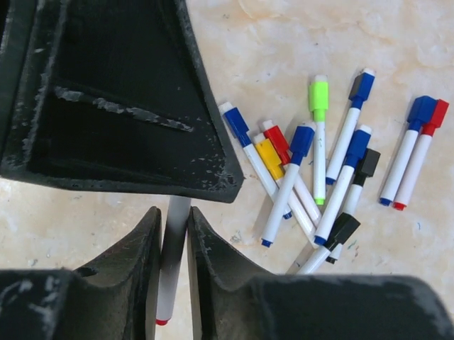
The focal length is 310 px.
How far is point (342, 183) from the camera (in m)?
0.257
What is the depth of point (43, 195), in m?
0.258
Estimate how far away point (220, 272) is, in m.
0.074
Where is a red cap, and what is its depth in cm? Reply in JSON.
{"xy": [434, 124], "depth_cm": 26.7}
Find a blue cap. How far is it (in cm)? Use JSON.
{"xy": [424, 105], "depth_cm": 26.7}
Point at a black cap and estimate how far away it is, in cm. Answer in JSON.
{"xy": [367, 164], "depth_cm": 26.1}
